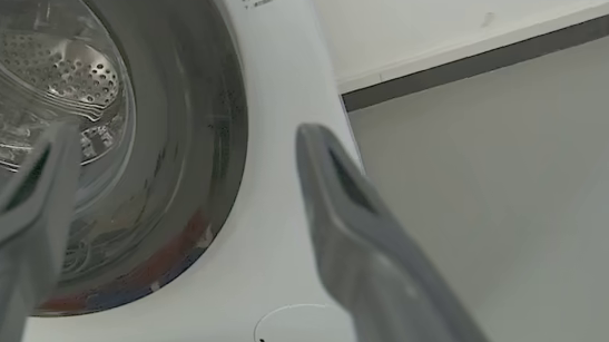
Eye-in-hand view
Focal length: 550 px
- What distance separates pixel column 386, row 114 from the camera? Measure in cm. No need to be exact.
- 114 cm
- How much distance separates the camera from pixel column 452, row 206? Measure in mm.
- 895 mm
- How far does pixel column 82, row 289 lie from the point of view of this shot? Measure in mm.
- 533 mm
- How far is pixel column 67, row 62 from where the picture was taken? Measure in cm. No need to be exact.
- 48 cm
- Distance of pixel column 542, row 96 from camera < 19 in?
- no
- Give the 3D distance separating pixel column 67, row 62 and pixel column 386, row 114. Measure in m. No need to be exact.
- 0.76 m
